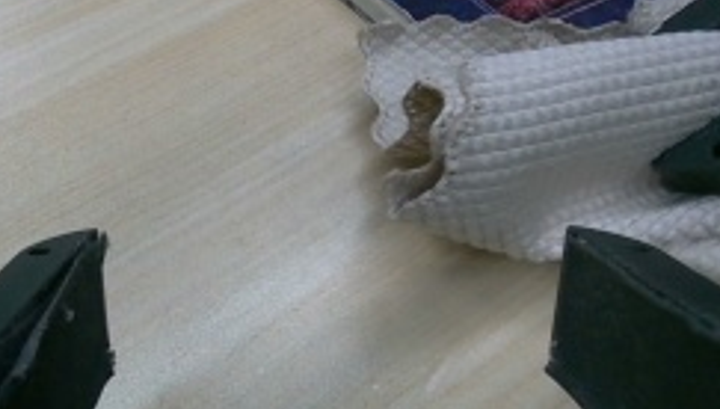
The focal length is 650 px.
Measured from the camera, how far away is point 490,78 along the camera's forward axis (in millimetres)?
117

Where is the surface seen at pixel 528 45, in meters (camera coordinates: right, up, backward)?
(0.043, 0.041, -0.174)

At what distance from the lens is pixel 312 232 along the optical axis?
148mm

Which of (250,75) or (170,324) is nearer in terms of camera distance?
(170,324)

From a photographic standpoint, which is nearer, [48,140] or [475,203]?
[475,203]

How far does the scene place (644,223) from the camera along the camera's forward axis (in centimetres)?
14.5

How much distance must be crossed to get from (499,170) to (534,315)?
0.04 meters

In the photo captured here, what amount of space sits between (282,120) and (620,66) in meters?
0.08

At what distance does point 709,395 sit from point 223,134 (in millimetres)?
118

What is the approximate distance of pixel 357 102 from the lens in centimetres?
16.9

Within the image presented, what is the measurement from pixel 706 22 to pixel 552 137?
2.01 inches

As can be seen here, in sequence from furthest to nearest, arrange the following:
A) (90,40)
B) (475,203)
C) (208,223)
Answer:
(90,40) → (208,223) → (475,203)

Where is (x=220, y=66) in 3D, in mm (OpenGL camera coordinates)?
(-38, 37, -169)

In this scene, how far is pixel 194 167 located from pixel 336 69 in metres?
0.05

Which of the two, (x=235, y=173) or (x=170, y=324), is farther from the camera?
(x=235, y=173)

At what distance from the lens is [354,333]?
0.448ft

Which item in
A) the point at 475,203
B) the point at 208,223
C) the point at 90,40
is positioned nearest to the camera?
the point at 475,203

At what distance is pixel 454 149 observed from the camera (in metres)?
0.12

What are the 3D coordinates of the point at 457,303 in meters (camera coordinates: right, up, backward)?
(0.021, -0.022, -0.144)

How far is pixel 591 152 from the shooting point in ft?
0.43

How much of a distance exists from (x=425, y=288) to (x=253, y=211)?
0.140ft

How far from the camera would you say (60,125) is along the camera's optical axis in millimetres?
152

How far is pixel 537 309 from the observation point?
5.75 inches
